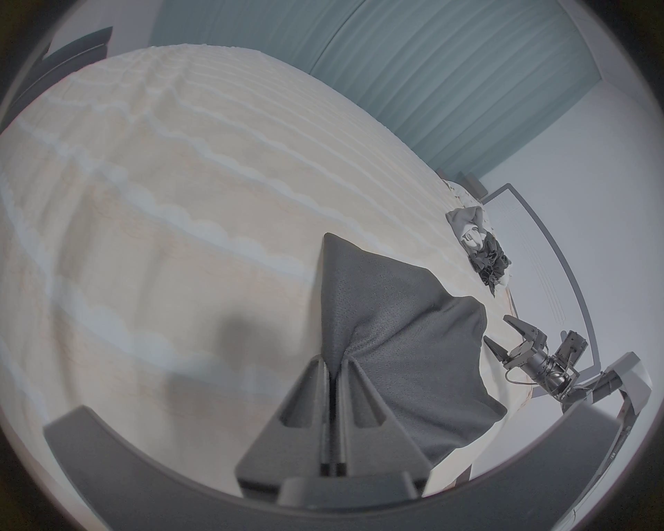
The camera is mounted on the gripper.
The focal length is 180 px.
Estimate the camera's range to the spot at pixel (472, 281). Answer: 39.9 centimetres
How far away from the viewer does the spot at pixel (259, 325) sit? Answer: 9.8 centimetres
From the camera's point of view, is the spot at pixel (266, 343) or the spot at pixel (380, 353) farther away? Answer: the spot at pixel (380, 353)
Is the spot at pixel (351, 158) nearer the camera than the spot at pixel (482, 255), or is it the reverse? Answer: the spot at pixel (351, 158)
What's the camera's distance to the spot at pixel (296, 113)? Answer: 26.9 centimetres
